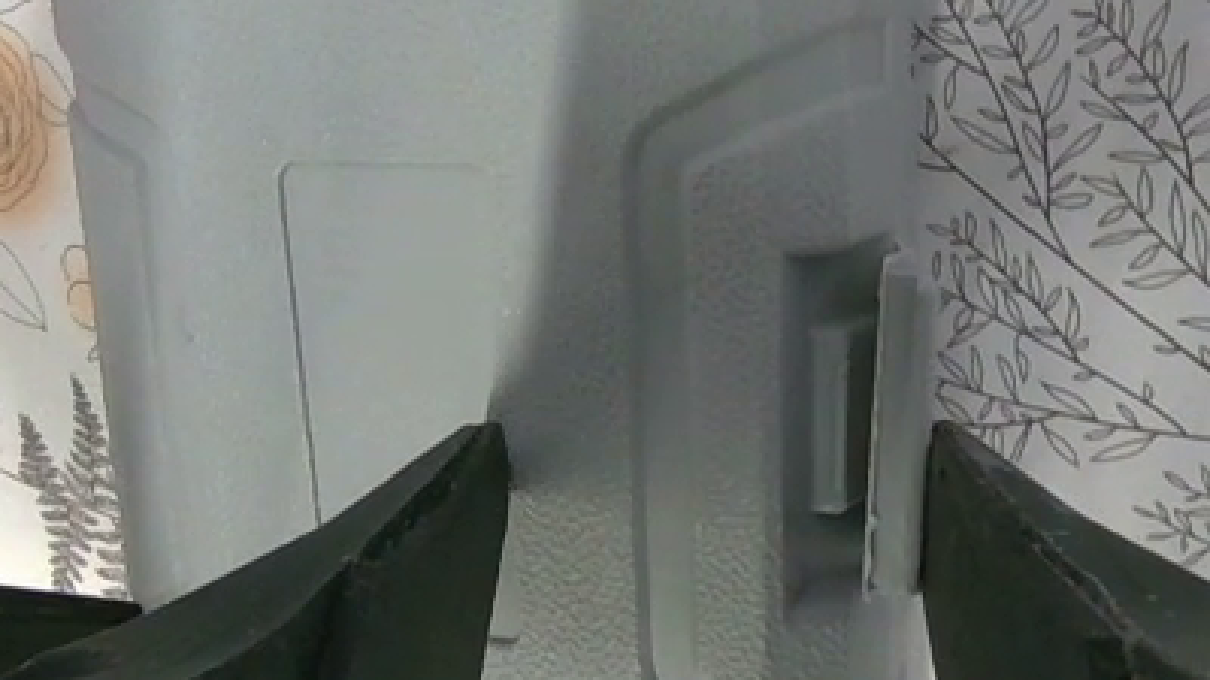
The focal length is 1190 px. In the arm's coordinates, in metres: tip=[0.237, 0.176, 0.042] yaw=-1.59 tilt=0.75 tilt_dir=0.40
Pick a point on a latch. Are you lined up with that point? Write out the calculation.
Latch: at (899, 427)
Where the gripper would land if it went straight down: (706, 451)
Error right in the picture ≈ 0.025 m
Error up in the picture ≈ 0.008 m
Picture right, in the arm's axes = (cos(yaw), sin(yaw)) = (cos(-1.59), sin(-1.59)) = (-0.019, -1.000)
Picture up, in the arm's axes = (-sin(yaw), cos(yaw)) = (1.000, -0.019)
Move = error right * picture right + error up * picture up = 0.025 * (-0.019, -1.000) + 0.008 * (1.000, -0.019) = (0.008, -0.025) m
Goal = tip + move = (0.237, 0.176) + (0.008, -0.025) = (0.245, 0.151) m
Length of the move = sqrt(0.008^2 + (-0.025)^2) = 0.026 m
Lined up (within 0.02 m)? 0.026 >= 0.02, so no
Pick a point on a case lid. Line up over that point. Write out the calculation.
Case lid: at (343, 110)
Where the gripper would land if it went straight down: (706, 451)
Error right in the picture ≈ -0.044 m
Error up in the picture ≈ 0.042 m
Picture right, in the arm's axes = (cos(yaw), sin(yaw)) = (cos(-1.59), sin(-1.59)) = (-0.019, -1.000)
Picture up, in the arm's axes = (-sin(yaw), cos(yaw)) = (1.000, -0.019)
Move = error right * picture right + error up * picture up = -0.044 * (-0.019, -1.000) + 0.042 * (1.000, -0.019) = (0.043, 0.043) m
Goal = tip + move = (0.237, 0.176) + (0.043, 0.043) = (0.280, 0.219) m
Length of the move = sqrt(0.043^2 + 0.043^2) = 0.061 m
Already lined up (within 0.02 m)? 0.061 >= 0.02, so no
